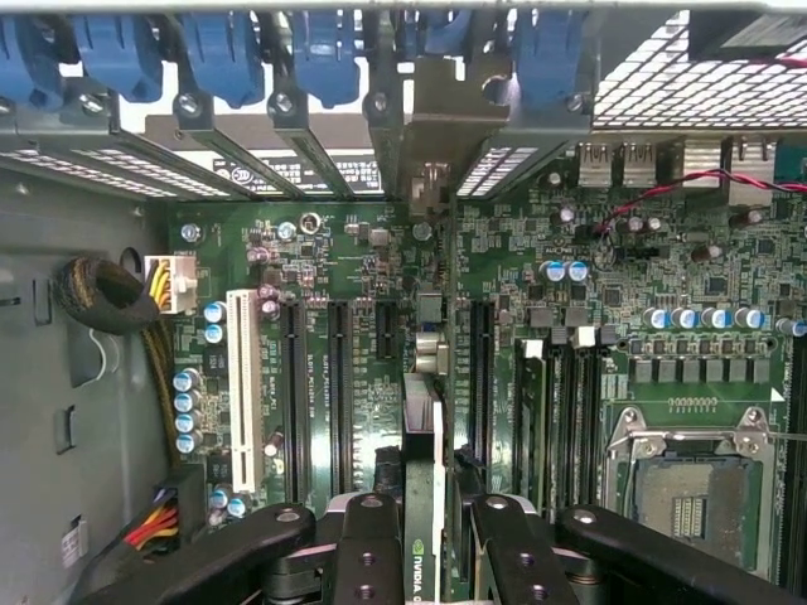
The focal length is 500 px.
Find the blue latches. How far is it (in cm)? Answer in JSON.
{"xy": [227, 58], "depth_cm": 9.1}
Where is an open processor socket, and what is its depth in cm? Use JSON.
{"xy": [687, 492], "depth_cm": 22.3}
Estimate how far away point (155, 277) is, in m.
0.190
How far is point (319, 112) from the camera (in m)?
0.106
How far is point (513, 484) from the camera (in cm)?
22.2
